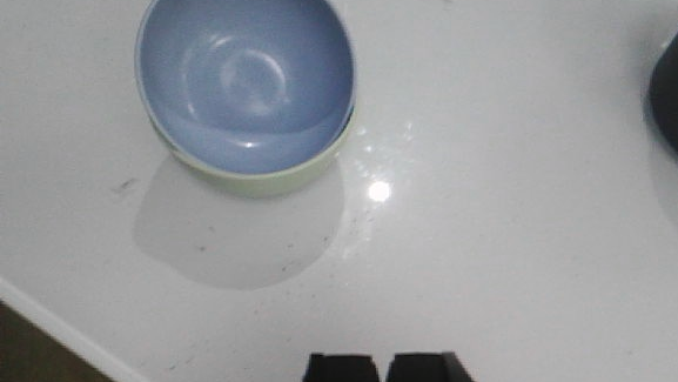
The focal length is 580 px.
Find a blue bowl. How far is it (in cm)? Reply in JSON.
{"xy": [247, 66], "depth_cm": 41.4}
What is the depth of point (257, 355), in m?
0.359
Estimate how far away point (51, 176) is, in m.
0.404
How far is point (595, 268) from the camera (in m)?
0.405
